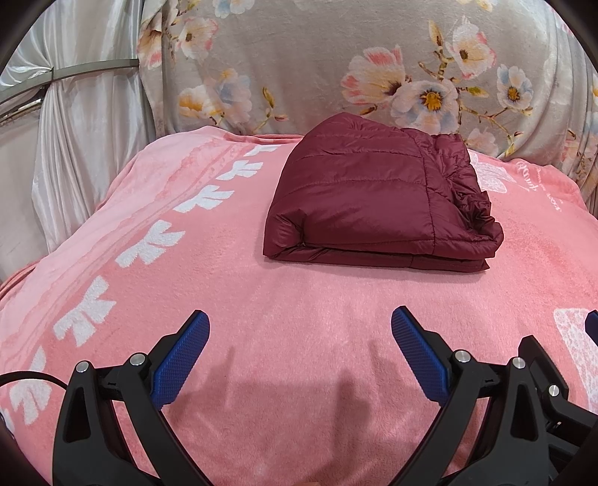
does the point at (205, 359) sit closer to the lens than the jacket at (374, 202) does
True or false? true
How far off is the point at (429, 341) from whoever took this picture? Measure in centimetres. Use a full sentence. Relative to the camera, the point at (429, 341) sits at a depth of 7.5 cm.
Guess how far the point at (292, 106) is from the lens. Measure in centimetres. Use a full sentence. The point at (292, 106) is at a depth of 59.0 cm.
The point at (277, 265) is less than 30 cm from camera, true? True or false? true
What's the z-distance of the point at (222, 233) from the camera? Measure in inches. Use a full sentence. The point at (222, 233) lies at roughly 11.8 in from the camera.
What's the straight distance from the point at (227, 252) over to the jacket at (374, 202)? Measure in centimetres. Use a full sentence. The distance separating the point at (227, 252) and the jacket at (374, 202) is roughly 17.1 cm.
